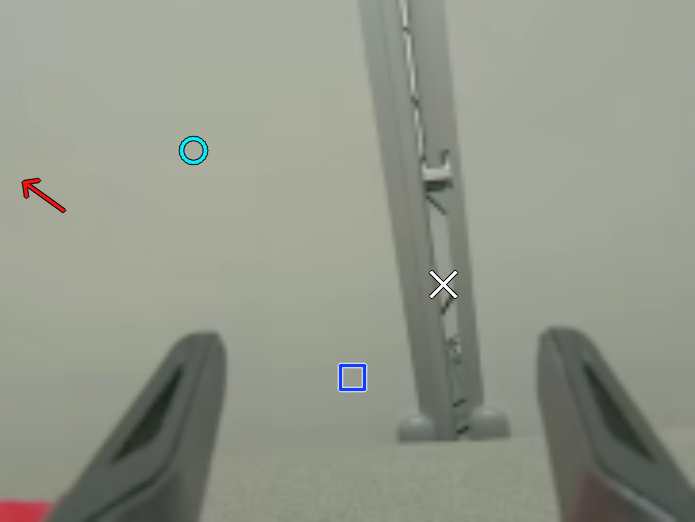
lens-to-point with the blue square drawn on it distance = 76.6 centimeters.
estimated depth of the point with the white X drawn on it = 73.7 centimeters.
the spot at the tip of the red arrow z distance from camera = 75.6 centimeters.
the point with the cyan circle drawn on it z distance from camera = 72.3 centimeters.
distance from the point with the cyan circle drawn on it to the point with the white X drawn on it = 26.5 centimeters.
